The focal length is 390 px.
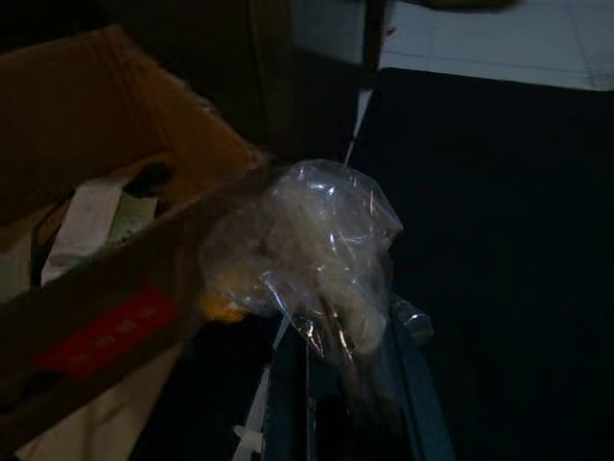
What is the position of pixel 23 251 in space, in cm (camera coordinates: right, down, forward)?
(-32.9, 3.1, 44.7)

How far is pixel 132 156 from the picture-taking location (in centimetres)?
55.5

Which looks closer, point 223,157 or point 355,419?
point 355,419

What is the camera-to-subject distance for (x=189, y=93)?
1.234 ft

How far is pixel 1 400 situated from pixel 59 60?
13.99 inches

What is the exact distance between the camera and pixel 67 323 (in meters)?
0.26

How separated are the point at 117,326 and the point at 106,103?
321 millimetres

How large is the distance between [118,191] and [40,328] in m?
0.26

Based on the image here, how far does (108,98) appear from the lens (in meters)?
0.49

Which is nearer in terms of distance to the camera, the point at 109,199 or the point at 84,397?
the point at 84,397

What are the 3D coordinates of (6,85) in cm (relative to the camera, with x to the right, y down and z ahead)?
(-32.8, -15.0, 42.2)

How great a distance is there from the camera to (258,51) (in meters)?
0.52

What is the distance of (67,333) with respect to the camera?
0.27 m

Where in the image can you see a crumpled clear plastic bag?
(307, 250)

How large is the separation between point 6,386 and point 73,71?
1.147 ft

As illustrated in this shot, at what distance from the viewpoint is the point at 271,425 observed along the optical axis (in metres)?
0.07

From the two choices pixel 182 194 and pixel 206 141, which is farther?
pixel 182 194

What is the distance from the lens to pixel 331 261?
88mm
